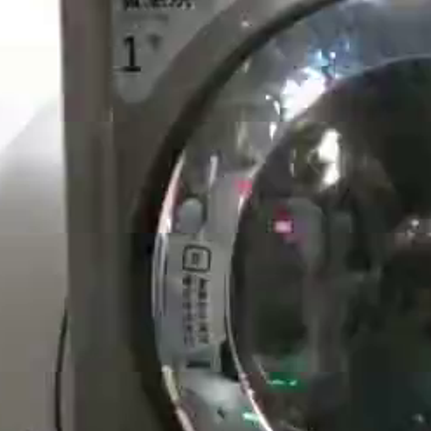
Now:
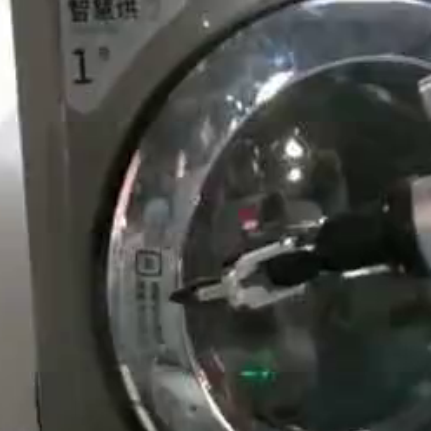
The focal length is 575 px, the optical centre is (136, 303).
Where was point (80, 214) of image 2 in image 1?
[123, 207]
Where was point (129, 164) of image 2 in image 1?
[175, 161]
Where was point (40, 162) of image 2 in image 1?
[84, 152]
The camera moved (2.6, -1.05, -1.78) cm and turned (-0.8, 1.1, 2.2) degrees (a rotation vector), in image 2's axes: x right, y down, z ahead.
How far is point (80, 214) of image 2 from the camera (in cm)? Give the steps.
Match in image 1: (123, 207)
Lens distortion: small
With the camera's turn undone = (123, 207) rotated by (0.8, -1.1, -2.2) degrees = (108, 199)
Parallax in x = 108 − 80 = 28 px
Pixels from centre = 108 − 136 = -28 px
Depth = (focal length × move right − pixels from centre × move ahead) / parallax = (575 × 2.6 − (-28) × (-1.78)) / 28 = (1495 − 49.84) / 28 = 1445.16 / 28 = 51.6 cm
